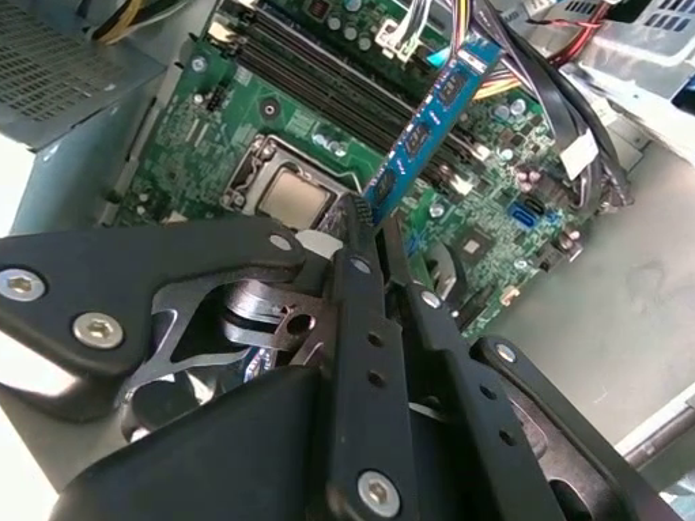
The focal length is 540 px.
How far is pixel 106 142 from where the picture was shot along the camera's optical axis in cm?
24.6

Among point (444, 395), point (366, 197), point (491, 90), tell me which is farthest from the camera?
point (491, 90)

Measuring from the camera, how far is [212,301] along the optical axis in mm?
113

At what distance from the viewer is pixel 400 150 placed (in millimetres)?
162

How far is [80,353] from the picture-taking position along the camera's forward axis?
0.225 feet

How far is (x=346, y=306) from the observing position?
103 mm

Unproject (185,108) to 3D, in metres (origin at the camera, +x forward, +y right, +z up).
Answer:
(0.295, -0.090, 0.084)

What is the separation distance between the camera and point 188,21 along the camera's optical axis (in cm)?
28.2

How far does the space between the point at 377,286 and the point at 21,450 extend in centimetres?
7.5

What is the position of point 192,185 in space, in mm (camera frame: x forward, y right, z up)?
(316, -92, 44)

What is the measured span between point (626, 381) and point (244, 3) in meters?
0.253

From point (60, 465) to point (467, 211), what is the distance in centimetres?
28.8

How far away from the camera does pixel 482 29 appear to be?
236 mm

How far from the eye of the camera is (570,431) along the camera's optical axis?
0.347 feet

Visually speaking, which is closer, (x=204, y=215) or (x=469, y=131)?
(x=469, y=131)

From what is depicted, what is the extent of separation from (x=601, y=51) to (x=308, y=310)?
17.7cm

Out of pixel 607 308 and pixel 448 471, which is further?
pixel 607 308

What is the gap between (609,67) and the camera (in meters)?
0.210

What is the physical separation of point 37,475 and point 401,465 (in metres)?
0.046

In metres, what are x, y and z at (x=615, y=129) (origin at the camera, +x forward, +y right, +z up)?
(0.319, 0.155, 0.076)

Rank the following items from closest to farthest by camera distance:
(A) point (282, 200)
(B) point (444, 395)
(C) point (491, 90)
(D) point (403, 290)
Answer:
(B) point (444, 395) < (D) point (403, 290) < (C) point (491, 90) < (A) point (282, 200)

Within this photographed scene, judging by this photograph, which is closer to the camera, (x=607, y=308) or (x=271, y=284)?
(x=271, y=284)
